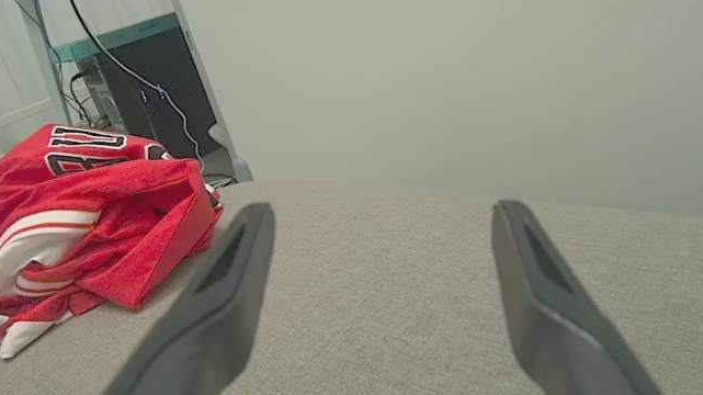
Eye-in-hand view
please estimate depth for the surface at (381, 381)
26.5 cm
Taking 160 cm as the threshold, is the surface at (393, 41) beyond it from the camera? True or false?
false
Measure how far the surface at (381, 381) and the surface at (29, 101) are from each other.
246.9 cm
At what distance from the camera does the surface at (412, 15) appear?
68.5 cm
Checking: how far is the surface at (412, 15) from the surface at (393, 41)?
4.8 cm
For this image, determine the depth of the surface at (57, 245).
40.4 cm
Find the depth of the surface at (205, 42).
95.7 cm
